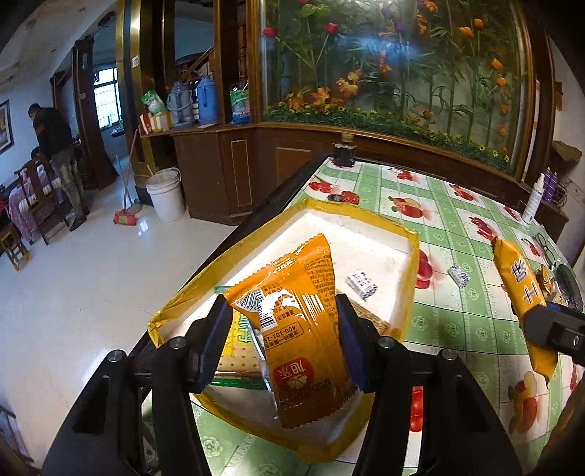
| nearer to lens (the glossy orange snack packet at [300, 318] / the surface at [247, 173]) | glossy orange snack packet at [300, 318] |
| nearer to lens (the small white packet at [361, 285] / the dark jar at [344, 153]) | small white packet |
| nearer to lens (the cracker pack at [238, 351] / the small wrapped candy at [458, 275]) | cracker pack |
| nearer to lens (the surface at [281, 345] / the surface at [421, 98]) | surface at [281, 345] |
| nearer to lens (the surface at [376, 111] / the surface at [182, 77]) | surface at [376, 111] |
